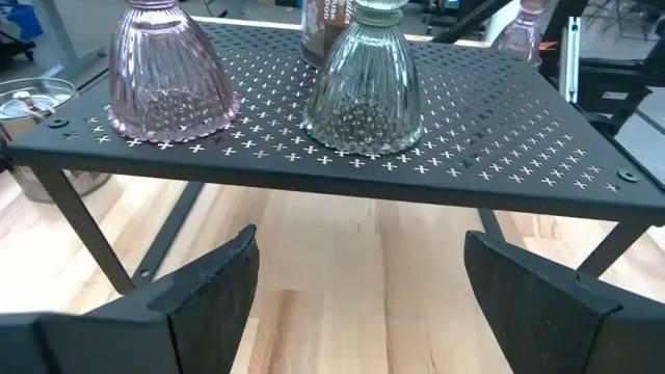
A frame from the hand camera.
The forward offset of the wide silvery candle stick holder at (361, 115) from the gripper's fingertips along the tool axis is seven centimetres.
In the wrist view, the vertical jog that puts the tool tip in line with the wide silvery candle stick holder at (361, 115) is three centimetres up.
